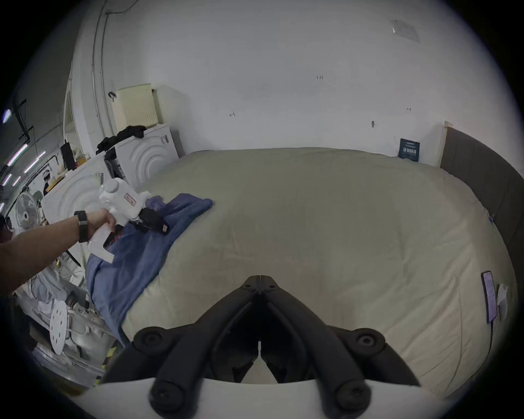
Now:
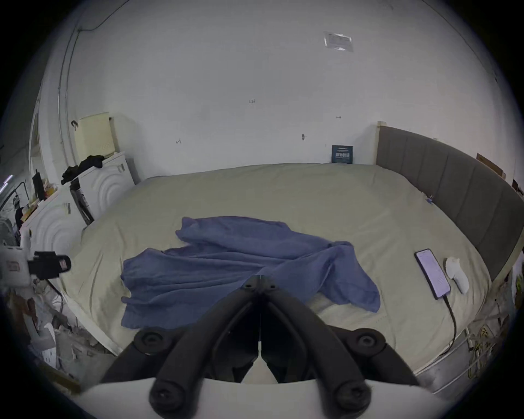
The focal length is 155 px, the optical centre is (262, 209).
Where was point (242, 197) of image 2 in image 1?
[319, 181]
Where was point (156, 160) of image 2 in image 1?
[205, 133]
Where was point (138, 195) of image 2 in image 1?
[180, 169]
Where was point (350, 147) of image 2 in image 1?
[417, 144]
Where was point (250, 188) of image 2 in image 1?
[325, 173]
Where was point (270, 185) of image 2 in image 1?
[346, 171]
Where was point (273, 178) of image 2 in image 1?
[347, 165]
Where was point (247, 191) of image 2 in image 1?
[322, 176]
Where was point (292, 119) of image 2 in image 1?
[362, 102]
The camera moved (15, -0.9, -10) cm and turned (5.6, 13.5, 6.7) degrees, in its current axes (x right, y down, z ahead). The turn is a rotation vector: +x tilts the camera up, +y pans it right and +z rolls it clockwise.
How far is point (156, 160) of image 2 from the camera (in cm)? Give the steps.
Same point in image 1: (205, 133)
Lens distortion: too large to triangulate
Depth: about 117.1 cm
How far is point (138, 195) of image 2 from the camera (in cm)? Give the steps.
Same point in image 1: (180, 169)
Lens distortion: too large to triangulate
Depth: about 87.3 cm
